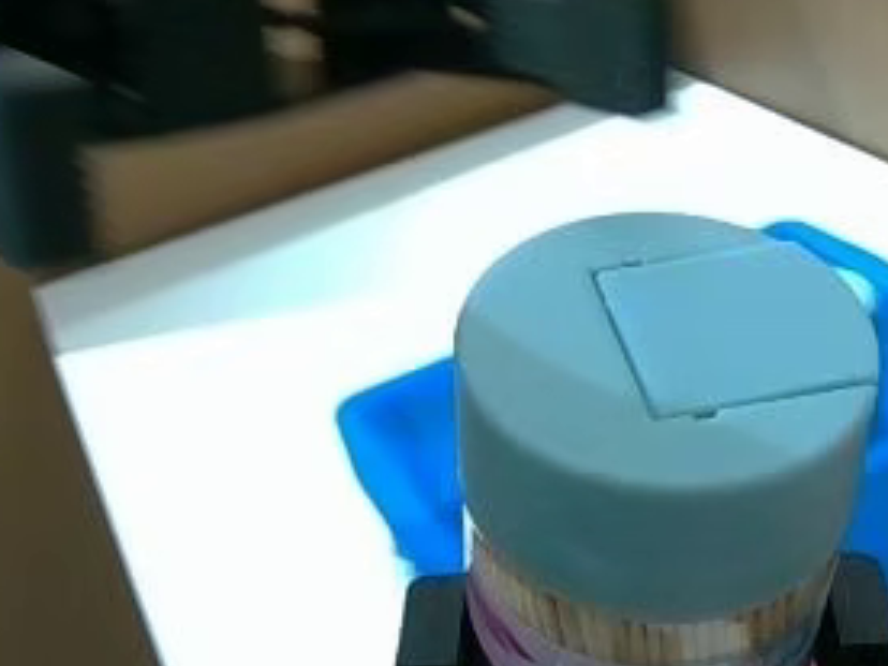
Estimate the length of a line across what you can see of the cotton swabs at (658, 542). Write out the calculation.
Physical size ≈ 4.2 cm
Edges: (464, 542), (844, 542)
Apparent size = 844 - 464 = 380 px
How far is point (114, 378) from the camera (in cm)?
69.8
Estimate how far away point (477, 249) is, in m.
0.778
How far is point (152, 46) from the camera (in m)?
0.171
